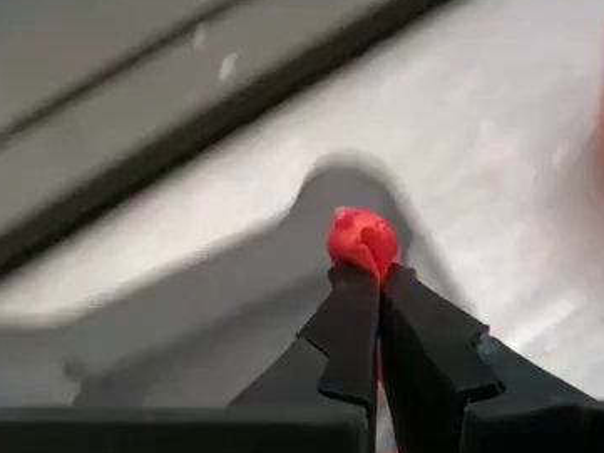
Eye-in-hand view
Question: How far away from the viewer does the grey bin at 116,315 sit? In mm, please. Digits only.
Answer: 303

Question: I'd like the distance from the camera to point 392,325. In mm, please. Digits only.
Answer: 84

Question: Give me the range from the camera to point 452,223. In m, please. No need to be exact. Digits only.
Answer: 0.29

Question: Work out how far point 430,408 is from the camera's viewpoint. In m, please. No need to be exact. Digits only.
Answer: 0.07

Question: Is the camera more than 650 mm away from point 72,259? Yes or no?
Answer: No.

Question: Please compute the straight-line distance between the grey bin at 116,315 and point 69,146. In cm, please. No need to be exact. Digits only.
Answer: 138

